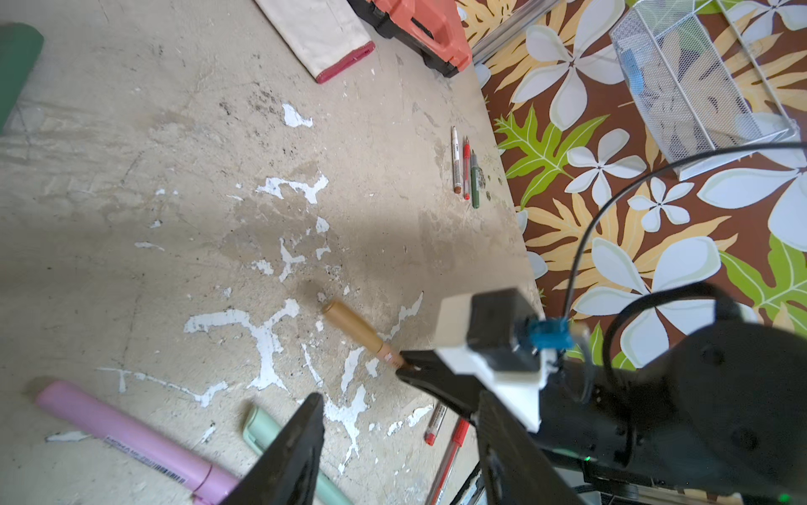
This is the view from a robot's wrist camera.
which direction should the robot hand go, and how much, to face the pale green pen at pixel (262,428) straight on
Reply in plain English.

8.7 cm left and 8.4 cm down, then it's aligned.

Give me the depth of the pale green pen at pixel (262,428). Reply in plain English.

Roughly 17.5 cm.

